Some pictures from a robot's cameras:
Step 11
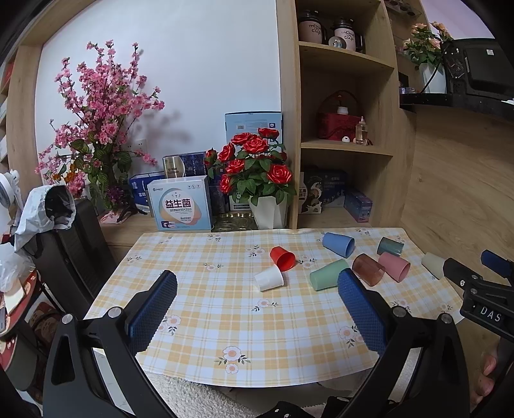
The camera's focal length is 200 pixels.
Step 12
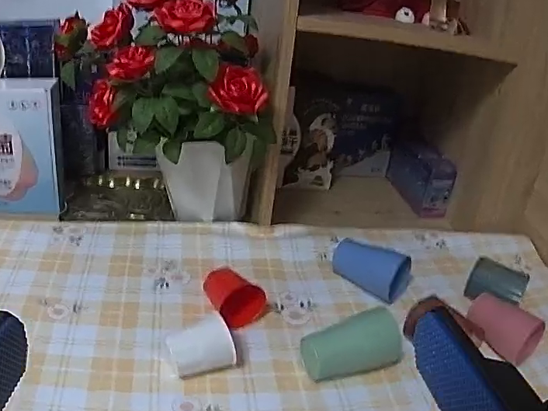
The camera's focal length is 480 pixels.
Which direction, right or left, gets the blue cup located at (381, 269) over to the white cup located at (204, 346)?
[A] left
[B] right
[A] left
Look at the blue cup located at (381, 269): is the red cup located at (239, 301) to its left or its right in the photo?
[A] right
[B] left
[B] left
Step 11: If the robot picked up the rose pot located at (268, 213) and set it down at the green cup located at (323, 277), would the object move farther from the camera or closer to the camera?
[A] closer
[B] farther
[A] closer
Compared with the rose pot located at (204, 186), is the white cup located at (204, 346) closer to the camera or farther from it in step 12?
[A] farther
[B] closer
[B] closer
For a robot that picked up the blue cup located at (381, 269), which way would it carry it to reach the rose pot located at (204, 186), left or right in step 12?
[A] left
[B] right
[A] left
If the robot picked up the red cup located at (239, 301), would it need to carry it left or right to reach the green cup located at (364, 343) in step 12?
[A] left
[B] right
[B] right
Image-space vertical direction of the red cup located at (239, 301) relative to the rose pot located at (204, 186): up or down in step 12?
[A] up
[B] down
[B] down
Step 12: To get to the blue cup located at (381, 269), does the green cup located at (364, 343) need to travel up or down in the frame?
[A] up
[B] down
[A] up
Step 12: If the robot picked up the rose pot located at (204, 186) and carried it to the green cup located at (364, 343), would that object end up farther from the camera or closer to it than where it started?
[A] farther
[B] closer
[B] closer
